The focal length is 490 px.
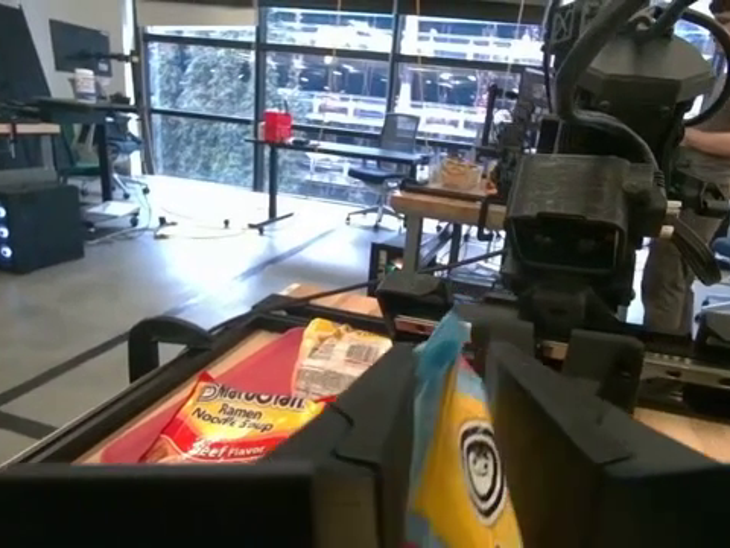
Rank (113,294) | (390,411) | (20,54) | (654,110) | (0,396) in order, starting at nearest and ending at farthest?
1. (390,411)
2. (654,110)
3. (0,396)
4. (113,294)
5. (20,54)

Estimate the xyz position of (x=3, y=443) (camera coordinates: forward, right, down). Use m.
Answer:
(1.720, -1.179, 0.558)

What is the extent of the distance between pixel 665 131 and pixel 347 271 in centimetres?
333.3

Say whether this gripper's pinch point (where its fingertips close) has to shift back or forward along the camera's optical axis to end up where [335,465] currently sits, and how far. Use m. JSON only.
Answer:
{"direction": "back", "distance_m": 0.053}

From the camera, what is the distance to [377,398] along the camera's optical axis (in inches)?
3.02

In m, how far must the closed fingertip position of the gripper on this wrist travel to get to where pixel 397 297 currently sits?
0.14

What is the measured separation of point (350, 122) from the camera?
465.9 centimetres

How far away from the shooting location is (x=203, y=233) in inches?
169.68

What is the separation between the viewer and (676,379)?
20.3 centimetres

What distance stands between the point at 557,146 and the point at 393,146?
4.39 m

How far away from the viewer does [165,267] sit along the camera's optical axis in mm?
3462

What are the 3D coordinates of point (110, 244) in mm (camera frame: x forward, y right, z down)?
(3866, -1890, -220)

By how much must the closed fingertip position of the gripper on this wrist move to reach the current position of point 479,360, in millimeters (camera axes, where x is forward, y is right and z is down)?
(116, 33, 20)

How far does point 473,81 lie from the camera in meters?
4.26

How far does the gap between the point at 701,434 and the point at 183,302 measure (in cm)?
278.9

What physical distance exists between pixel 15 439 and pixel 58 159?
2.56 meters

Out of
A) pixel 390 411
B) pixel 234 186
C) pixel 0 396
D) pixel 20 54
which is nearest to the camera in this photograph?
pixel 390 411

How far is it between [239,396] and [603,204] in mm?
291

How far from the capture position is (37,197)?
10.458 ft

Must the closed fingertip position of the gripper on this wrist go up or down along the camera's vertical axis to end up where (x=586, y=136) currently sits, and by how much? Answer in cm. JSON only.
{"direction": "up", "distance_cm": 8.6}

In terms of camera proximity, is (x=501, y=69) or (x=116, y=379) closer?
(x=116, y=379)

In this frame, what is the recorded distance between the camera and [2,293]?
2.89 m

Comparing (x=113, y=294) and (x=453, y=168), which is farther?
(x=113, y=294)

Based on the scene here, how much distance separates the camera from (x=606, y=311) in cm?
21.3

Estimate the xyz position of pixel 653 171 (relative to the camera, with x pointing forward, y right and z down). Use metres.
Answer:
(0.188, 0.117, -0.042)

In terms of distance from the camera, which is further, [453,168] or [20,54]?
[20,54]

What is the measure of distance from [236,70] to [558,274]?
17.145 feet
